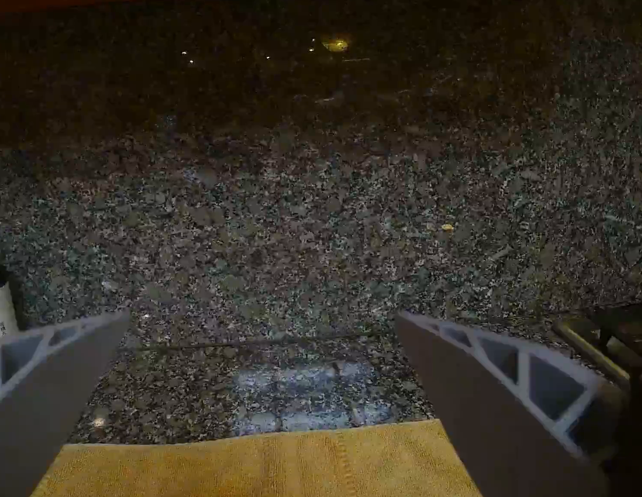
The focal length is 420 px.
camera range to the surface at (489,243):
600 millimetres.
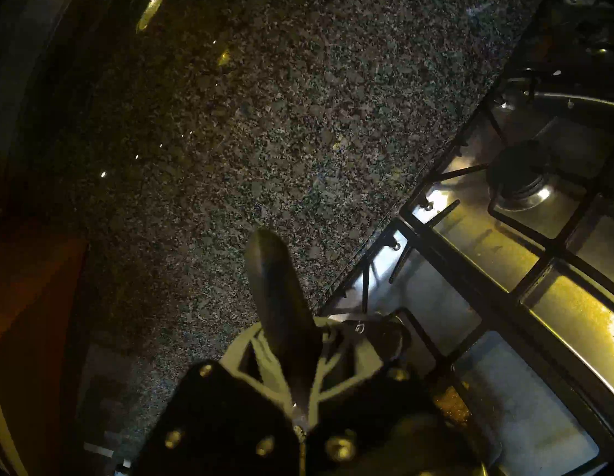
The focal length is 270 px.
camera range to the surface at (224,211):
456 millimetres.
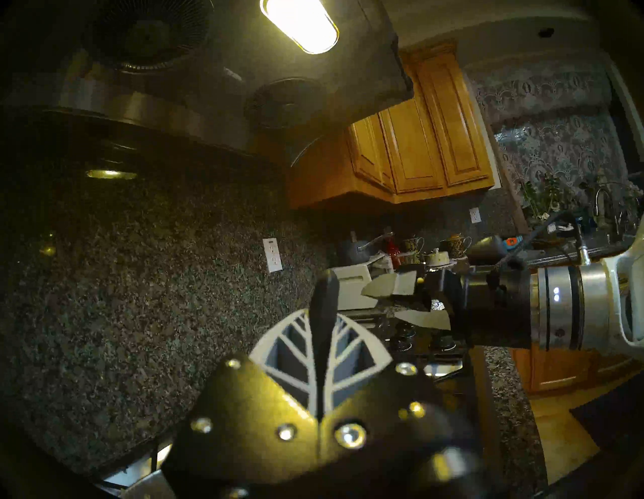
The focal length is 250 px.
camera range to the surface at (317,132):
783 millimetres.
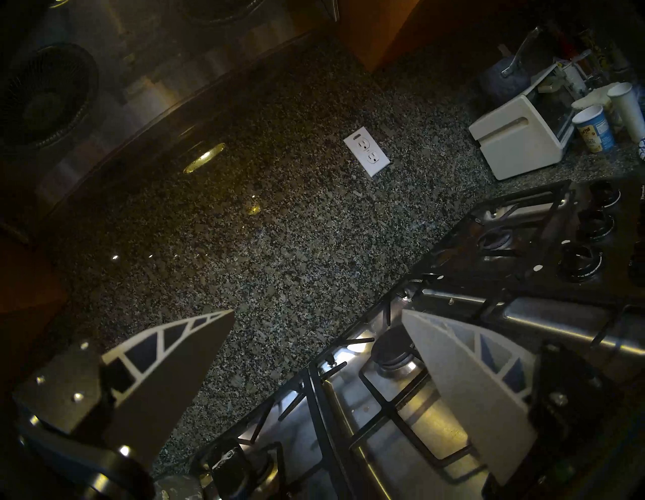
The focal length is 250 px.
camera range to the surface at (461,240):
504 millimetres.
